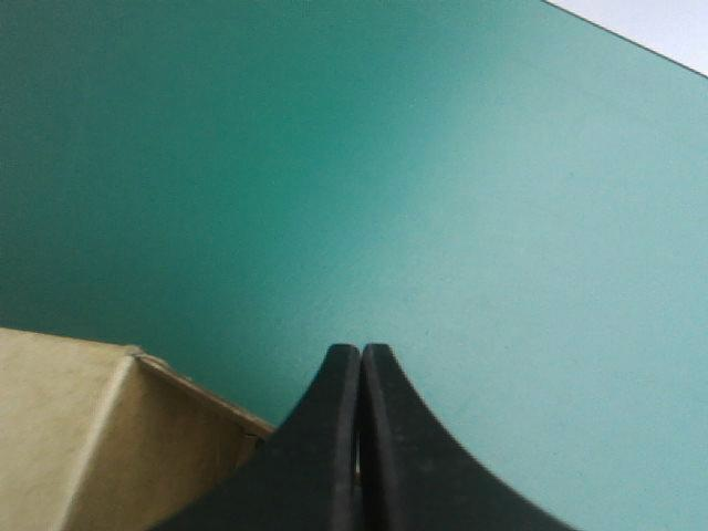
Seen from the camera, the surface at x=639, y=304 lies at a depth of 31.5 centimeters.
Behind the surface at x=571, y=350, at a greater camera distance, sits the surface at x=225, y=128, by 5.6 centimeters.
The distance between the camera and the surface at x=542, y=337 comes out to 31.5 centimeters.
The depth at the surface at x=58, y=226 is 35.1 centimeters.
Measured in 3D, the distance from the surface at x=542, y=337 to the surface at x=639, y=304 is 5.9 centimeters.
In this image, the depth of the surface at x=541, y=198 is roughly 34.1 centimeters.
A straight line from the surface at x=541, y=198 to the surface at x=571, y=350 would be 9.3 centimeters long.
The depth at the surface at x=261, y=333 is 32.5 centimeters.
